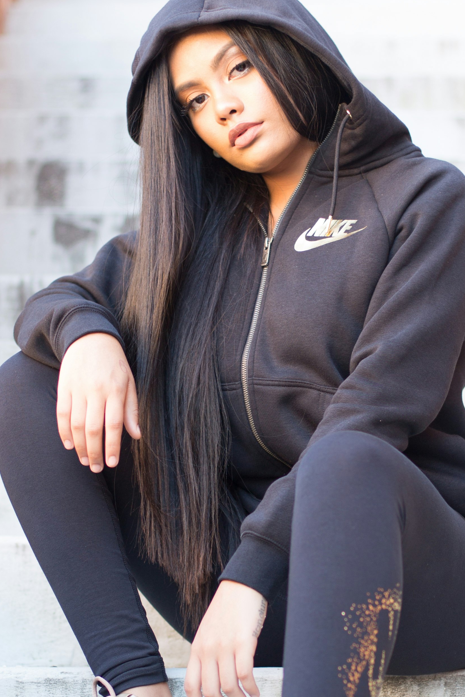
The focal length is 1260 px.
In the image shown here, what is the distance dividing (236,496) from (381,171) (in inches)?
18.1

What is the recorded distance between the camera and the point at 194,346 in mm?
1618

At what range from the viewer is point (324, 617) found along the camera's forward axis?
3.77ft

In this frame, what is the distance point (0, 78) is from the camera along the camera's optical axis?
341 centimetres

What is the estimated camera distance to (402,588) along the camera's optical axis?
4.03 ft

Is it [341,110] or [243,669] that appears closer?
[243,669]

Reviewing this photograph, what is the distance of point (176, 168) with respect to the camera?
1730 mm

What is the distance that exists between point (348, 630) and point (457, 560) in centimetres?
23

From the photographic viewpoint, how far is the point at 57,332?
5.16 ft

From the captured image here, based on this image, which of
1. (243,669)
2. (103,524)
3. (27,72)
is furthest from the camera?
(27,72)

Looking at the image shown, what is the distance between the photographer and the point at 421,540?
1.28m

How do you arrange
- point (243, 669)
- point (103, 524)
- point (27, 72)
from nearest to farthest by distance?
1. point (243, 669)
2. point (103, 524)
3. point (27, 72)

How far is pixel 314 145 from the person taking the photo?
68.6 inches

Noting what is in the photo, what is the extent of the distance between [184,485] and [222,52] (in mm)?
563

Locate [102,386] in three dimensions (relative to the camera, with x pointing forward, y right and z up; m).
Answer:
(1.47, -0.15, -0.04)

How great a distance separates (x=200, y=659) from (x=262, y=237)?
65 cm

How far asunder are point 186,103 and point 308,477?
2.24ft

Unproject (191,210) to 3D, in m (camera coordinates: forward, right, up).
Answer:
(1.74, -0.05, 0.19)

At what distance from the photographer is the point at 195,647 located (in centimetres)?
129

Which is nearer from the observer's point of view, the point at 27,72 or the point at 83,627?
the point at 83,627

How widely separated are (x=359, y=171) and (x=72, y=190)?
56.4 inches

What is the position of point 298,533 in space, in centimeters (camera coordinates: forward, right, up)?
(120, 6, -18)

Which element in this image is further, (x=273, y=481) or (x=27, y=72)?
(x=27, y=72)
